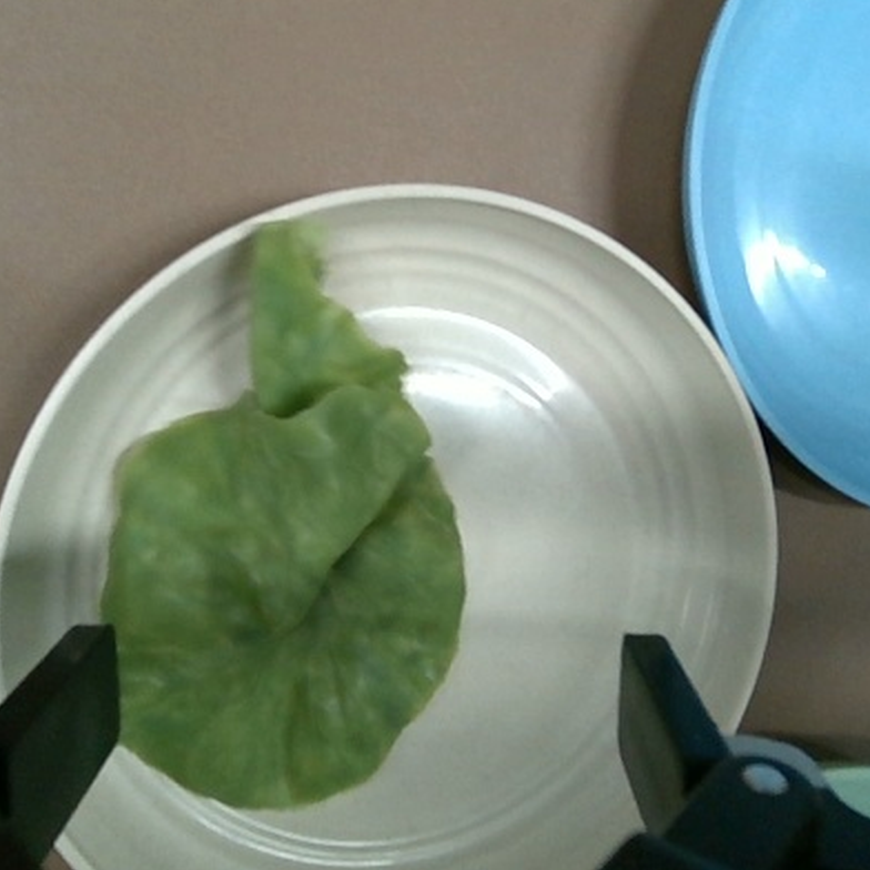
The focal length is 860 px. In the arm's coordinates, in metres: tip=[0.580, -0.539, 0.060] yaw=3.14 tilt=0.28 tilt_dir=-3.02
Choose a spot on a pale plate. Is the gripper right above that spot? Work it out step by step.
Pale plate: at (598, 449)
Where the gripper would land: (336, 608)
Error right in the image ~ 0.076 m
Error up in the image ~ 0.030 m
Image right, in the arm's axes = (cos(yaw), sin(yaw)) = (cos(3.14), sin(3.14)) = (-1.000, 0.002)
Image up, in the arm's axes = (-sin(yaw), cos(yaw)) = (-0.002, -1.000)
Move = error right * image right + error up * image up = 0.076 * (-1.000, 0.002) + 0.030 * (-0.002, -1.000) = (-0.076, -0.030) m
New position = tip + move = (0.580, -0.539) + (-0.076, -0.030) = (0.504, -0.569) m
Distance to move = sqrt((-0.076)**2 + (-0.030)**2) = 0.082 m
Lined up (within 0.02 m)? 0.082 >= 0.02, so no
